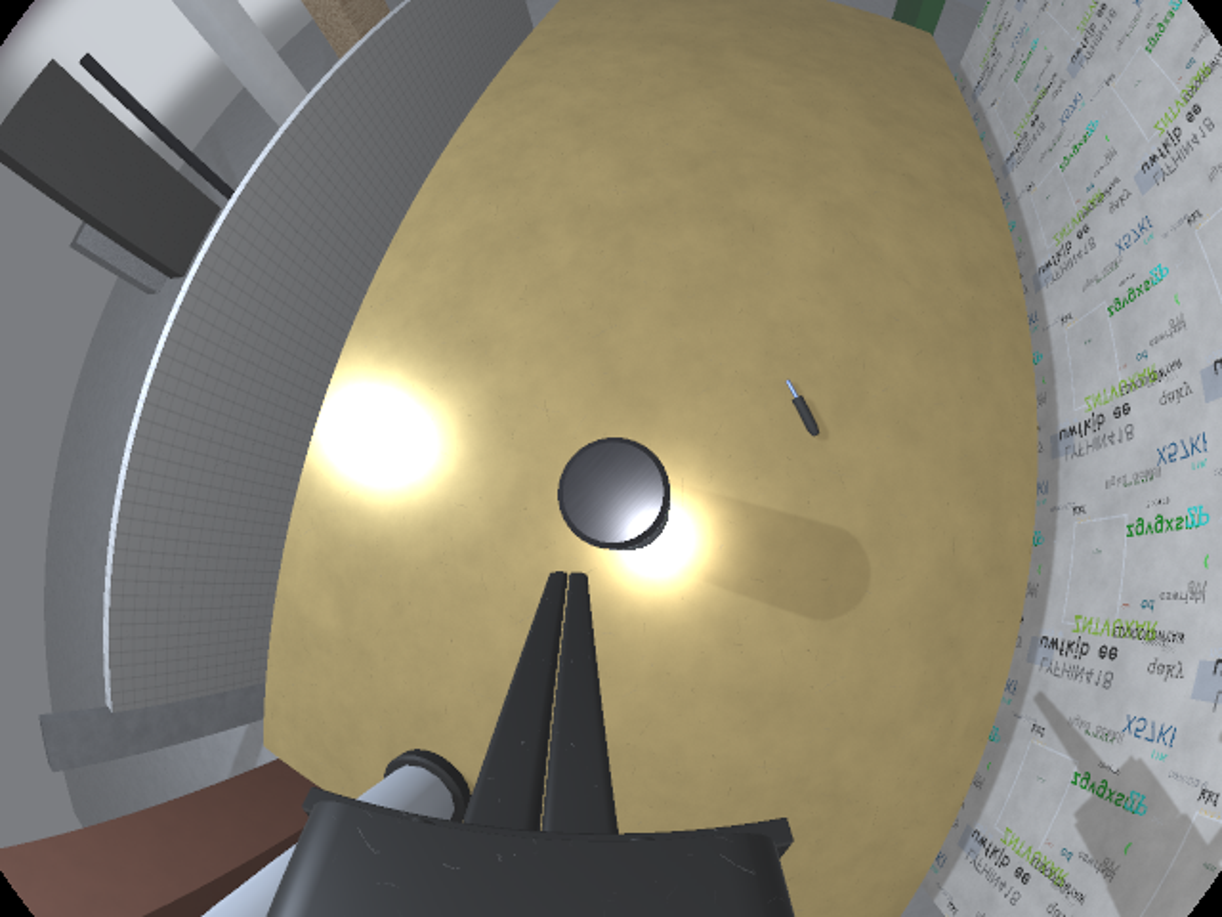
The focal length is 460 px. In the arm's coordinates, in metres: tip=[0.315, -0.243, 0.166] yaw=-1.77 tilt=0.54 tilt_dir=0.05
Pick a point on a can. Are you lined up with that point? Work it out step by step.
Can: at (615, 495)
Where the gripper would land: (627, 561)
Gap right in the image ≈ 0.003 m
Gap up in the image ≈ 0.040 m
Image right, in the arm's axes = (cos(yaw), sin(yaw)) = (cos(-1.77), sin(-1.77)) = (-0.198, -0.980)
Image up, in the arm's axes = (-sin(yaw), cos(yaw)) = (0.980, -0.198)
Move = gap right × image right + gap up × image up = 0.003 × (-0.198, -0.980) + 0.040 × (0.980, -0.198) = (0.039, -0.011) m
Goal = tip + move = (0.315, -0.243) + (0.039, -0.011) = (0.354, -0.254) m
Length of the move = √(0.039² + (-0.011)²) = 0.041 m
Lined up (within 0.02 m)? 0.041 ≥ 0.02, so no
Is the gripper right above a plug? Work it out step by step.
Plug: at (804, 411)
Where the gripper would land: (627, 561)
Gap right in the image ≈ 0.154 m
Gap up in the image ≈ 0.124 m
Image right, in the arm's axes = (cos(yaw), sin(yaw)) = (cos(-1.77), sin(-1.77)) = (-0.198, -0.980)
Image up, in the arm's axes = (-sin(yaw), cos(yaw)) = (0.980, -0.198)
Move = gap right × image right + gap up × image up = 0.154 × (-0.198, -0.980) + 0.124 × (0.980, -0.198) = (0.091, -0.175) m
Goal = tip + move = (0.315, -0.243) + (0.091, -0.175) = (0.406, -0.418) m
Length of the move = √(0.091² + (-0.175)²) = 0.197 m
Lined up (within 0.02 m)? 0.197 ≥ 0.02, so no
